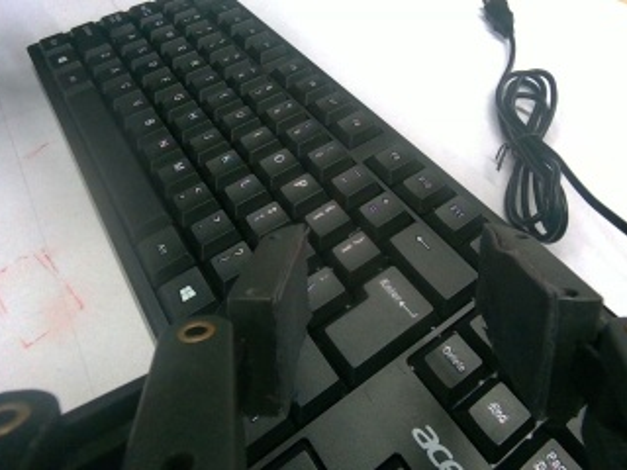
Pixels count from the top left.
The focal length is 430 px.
Is the key seen at [422, 251] nearer to the camera than the keyboard, or the other way round? Tell me briefly. The key, I think.
Roughly how long would you say the key seen at [422, 251] is in mm? No need to be exact. Answer in a sentence. It measures roughly 34 mm.
How far is it from the keyboard seen at [230, 149] over to the key seen at [422, 251] in mm? No need to be exact. Tell me briefly. Just about 99 mm.
